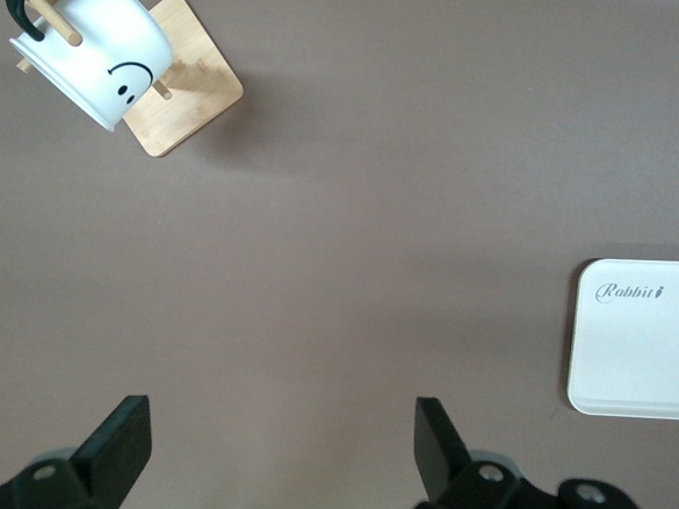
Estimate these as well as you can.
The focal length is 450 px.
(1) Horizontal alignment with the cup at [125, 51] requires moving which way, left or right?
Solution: left
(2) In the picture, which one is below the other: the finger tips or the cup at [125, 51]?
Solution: the finger tips
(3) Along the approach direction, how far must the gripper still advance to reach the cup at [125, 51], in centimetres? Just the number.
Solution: 20.2
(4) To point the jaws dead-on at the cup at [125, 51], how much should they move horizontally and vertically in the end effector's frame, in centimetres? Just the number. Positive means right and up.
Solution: (-13.4, 20.1)
